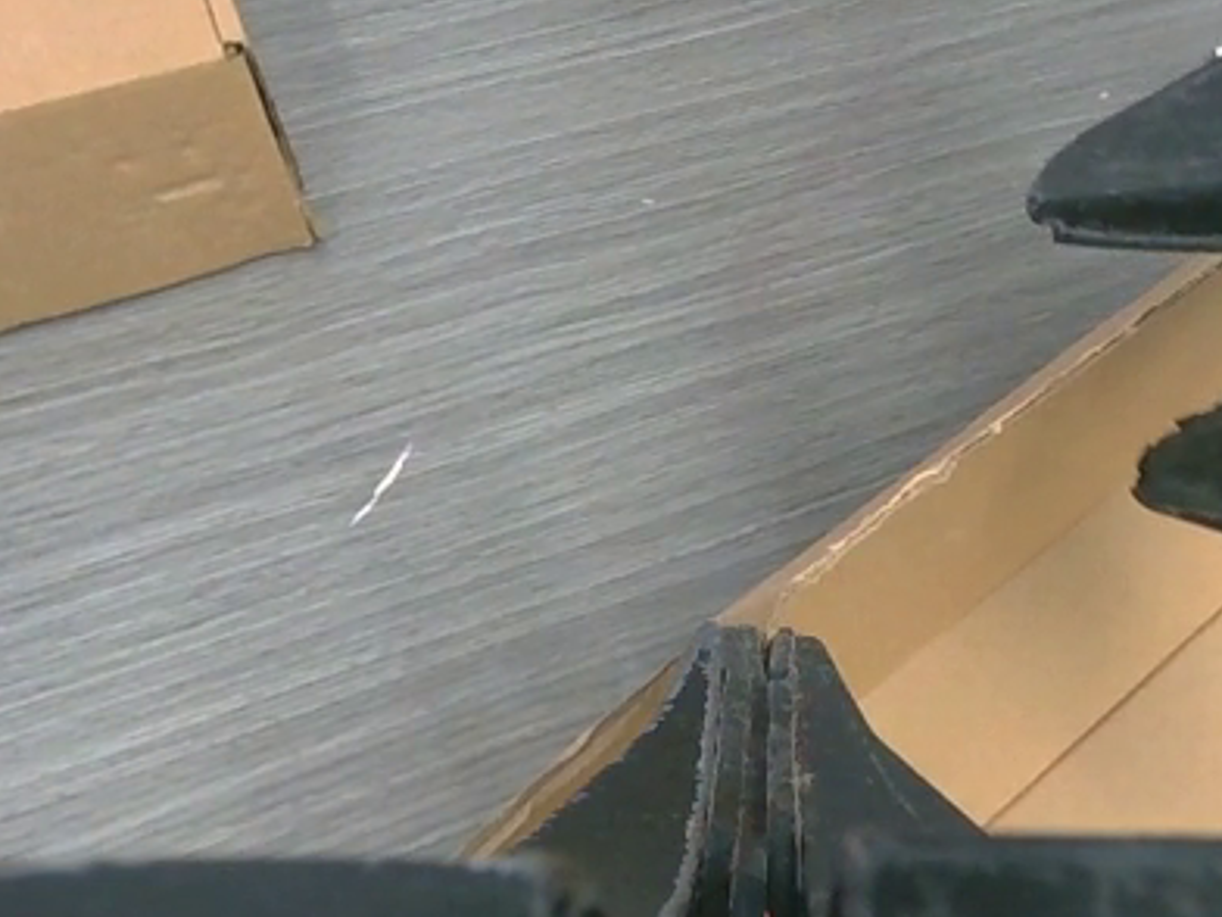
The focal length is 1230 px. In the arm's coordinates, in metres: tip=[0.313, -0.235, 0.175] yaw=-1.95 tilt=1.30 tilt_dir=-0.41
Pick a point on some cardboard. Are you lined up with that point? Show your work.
Cardboard: pixel (35, 135)
Going straight down, the gripper lands at: (689, 863)
Offset right in the image ≈ -0.157 m
Offset up in the image ≈ 0.148 m
Image right, in the arm's axes = (cos(yaw), sin(yaw)) = (cos(-1.95), sin(-1.95)) = (-0.370, -0.929)
Image up, in the arm's axes = (-sin(yaw), cos(yaw)) = (0.929, -0.370)
Move = offset right * image right + offset up * image up = -0.157 * (-0.370, -0.929) + 0.148 * (0.929, -0.370) = (0.196, 0.091) m
New position = tip + move = (0.313, -0.235) + (0.196, 0.091) = (0.509, -0.144) m
Distance to move = sqrt(0.196^2 + 0.091^2) = 0.216 m
Lined up (within 0.02 m)? 0.216 >= 0.02, so no
